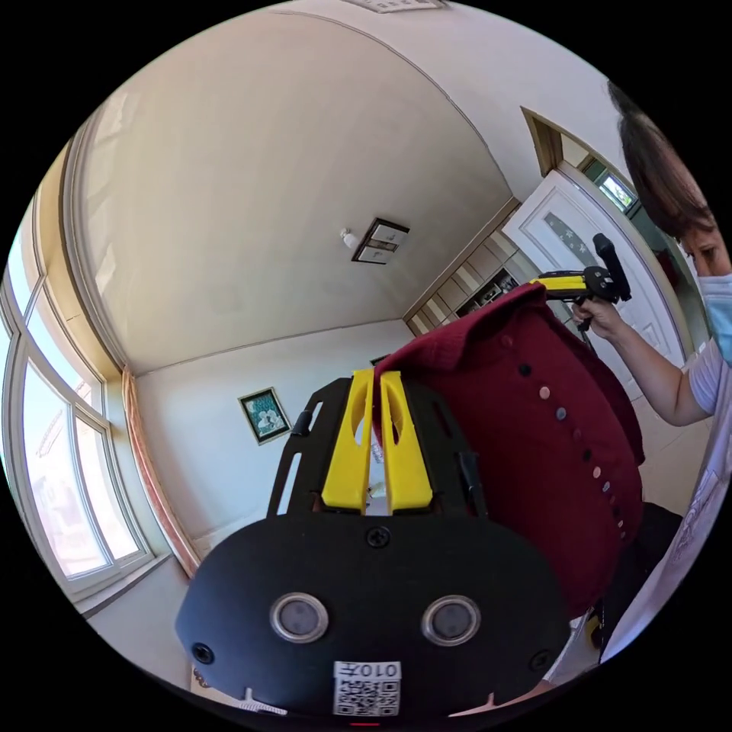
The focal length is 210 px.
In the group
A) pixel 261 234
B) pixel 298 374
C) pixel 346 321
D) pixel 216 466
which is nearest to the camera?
pixel 261 234

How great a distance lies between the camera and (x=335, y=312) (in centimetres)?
293.1

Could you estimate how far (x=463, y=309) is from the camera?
357.4cm

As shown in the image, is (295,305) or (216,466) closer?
(216,466)

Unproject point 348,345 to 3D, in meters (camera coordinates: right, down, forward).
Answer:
(-0.308, -0.430, 3.286)

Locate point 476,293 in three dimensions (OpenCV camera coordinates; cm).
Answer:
(193.5, -142.6, 336.9)

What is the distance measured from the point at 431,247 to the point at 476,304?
4.428 feet

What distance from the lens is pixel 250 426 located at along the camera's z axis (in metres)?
2.063

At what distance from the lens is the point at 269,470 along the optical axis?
6.347 feet

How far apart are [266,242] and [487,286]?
3.443 m

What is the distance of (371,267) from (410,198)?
947 mm

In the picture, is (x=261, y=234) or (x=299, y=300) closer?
(x=261, y=234)

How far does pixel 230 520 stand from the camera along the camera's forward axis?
148.1 centimetres

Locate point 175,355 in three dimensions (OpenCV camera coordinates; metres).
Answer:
(-2.111, -0.196, 1.781)

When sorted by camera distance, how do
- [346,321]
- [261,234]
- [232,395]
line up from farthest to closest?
1. [346,321]
2. [232,395]
3. [261,234]

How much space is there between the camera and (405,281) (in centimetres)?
313.7

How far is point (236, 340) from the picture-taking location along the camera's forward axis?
2.252 meters

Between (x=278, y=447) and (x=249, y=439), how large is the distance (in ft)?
1.055

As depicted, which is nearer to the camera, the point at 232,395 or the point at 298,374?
the point at 232,395

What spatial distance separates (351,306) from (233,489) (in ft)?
8.906

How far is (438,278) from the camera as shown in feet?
11.865

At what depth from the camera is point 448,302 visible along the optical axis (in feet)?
12.245

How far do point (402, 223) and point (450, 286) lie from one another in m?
2.020
